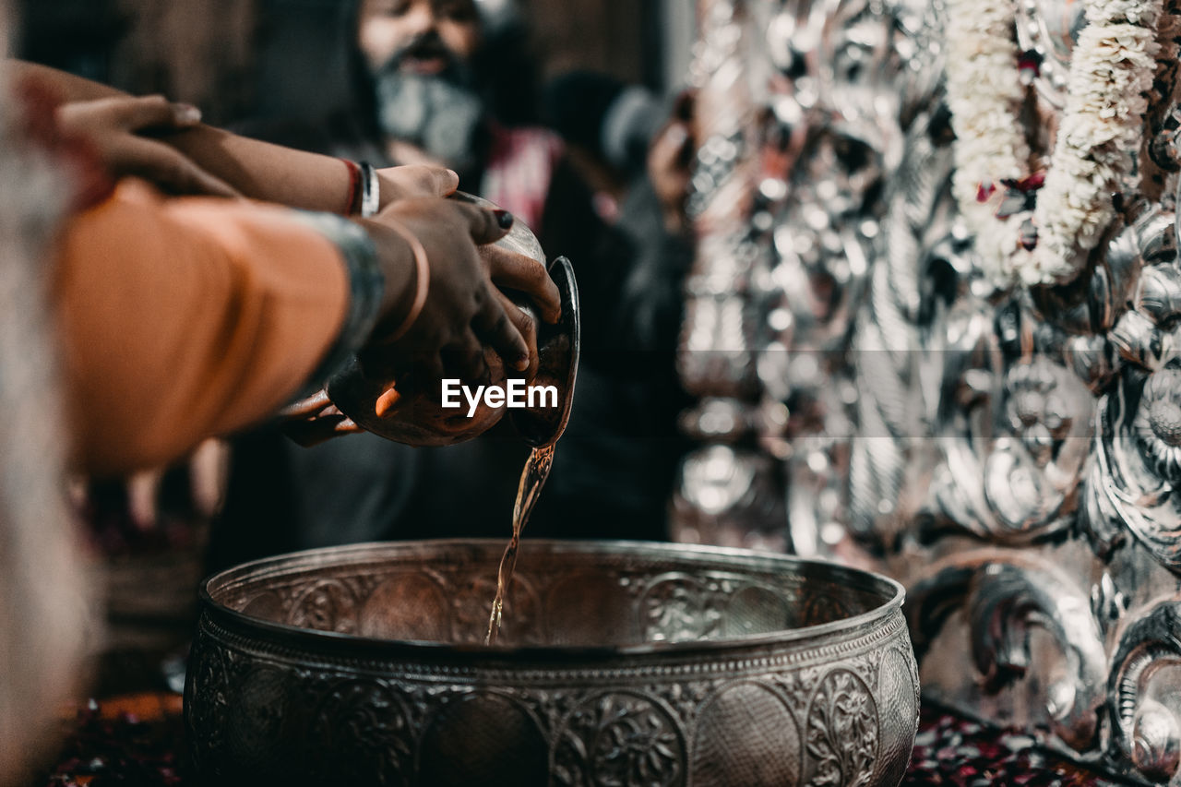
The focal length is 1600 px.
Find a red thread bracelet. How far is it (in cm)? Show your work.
Location: (421, 274)
Endpoints: (404, 224), (405, 333)
Apparent size = √((405 - 404)² + (333 - 224)²) = 109 px
Physical size ≈ 6.2 cm
Distance = focal length · physical size / apparent size = 1600 · 6.2 / 109 = 91.0 cm
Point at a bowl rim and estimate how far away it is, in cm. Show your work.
Location: (540, 650)
Endpoints: (203, 602), (900, 597)
Apparent size = √((900 - 203)² + (602 - 597)²) = 697 px
Physical size ≈ 40.9 cm
Distance = focal length · physical size / apparent size = 1600 · 40.9 / 697 = 93.9 cm
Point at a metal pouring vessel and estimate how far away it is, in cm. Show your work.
Location: (456, 423)
Endpoints: (374, 433), (578, 315)
Apparent size = √((578 - 374)² + (433 - 315)²) = 236 px
Physical size ≈ 16.0 cm
Distance = focal length · physical size / apparent size = 1600 · 16.0 / 236 = 108.5 cm
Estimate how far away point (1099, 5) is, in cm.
115.4
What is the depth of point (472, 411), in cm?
105.5
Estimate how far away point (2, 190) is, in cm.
78.2
